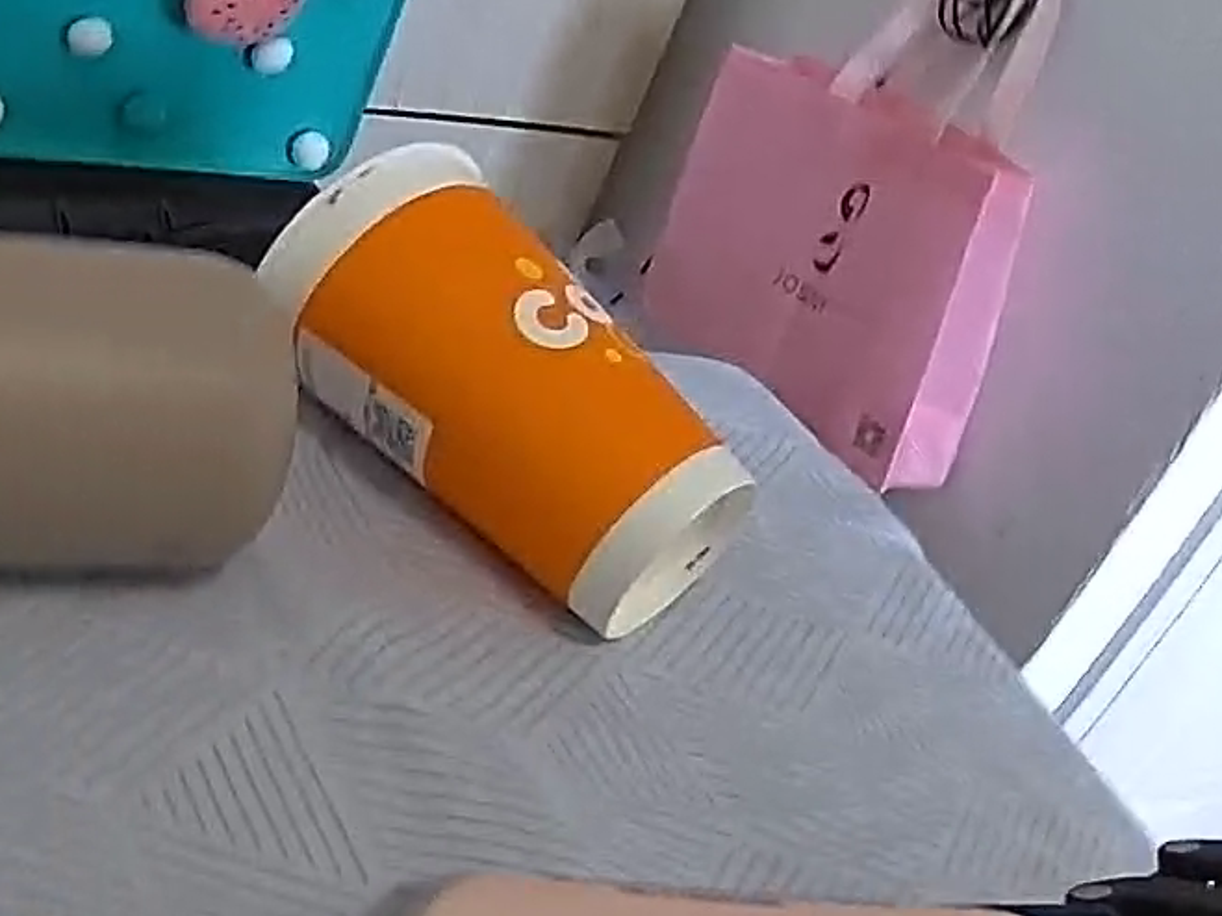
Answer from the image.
Query: Moving the pink bag at (844, 229) away from the photo's centre by pushing: which side is the pusher on, left or right?
Result: left
Query: If you ran np.fliplr on the photo, which side would the pink bag at (844, 229) appear on, right or left?
Result: left
